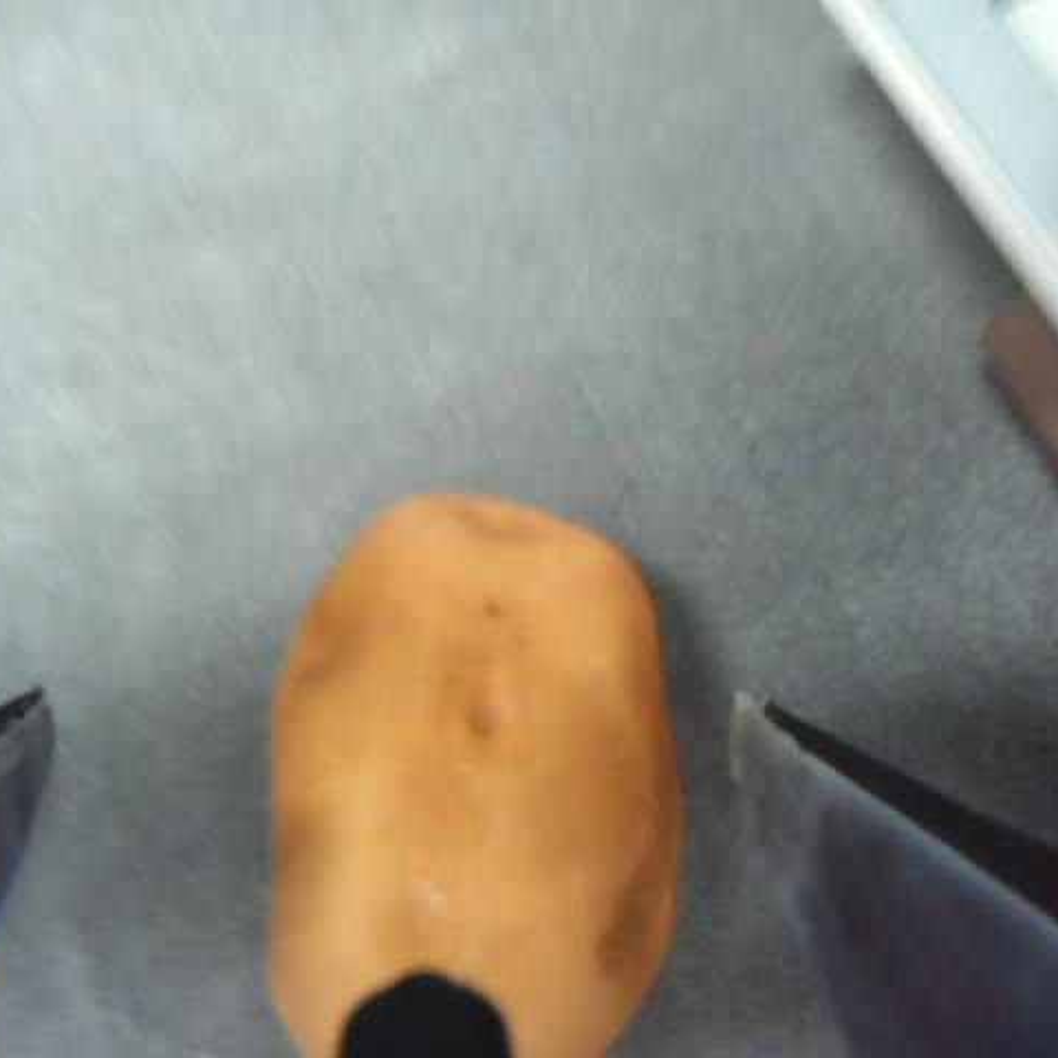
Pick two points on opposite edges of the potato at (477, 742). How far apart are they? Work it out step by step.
Physical size ≈ 6.6 cm
Edges: (473, 991), (482, 495)
Size in pixels = sqrt((482 - 473)^2 + (991 - 495)^2) = 496 px
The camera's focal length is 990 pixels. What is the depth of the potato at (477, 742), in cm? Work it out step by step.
Distance = focal length * physical size / size in pixels = 990 * 6.6 / 496 = 13.2 cm
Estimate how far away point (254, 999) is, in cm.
17.2
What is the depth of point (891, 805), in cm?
10.2
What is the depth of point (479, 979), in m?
0.12
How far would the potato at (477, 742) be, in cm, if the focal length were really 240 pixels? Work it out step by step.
Distance = focal length * physical size / size in pixels = 240 * 6.6 / 496 = 3.2 cm
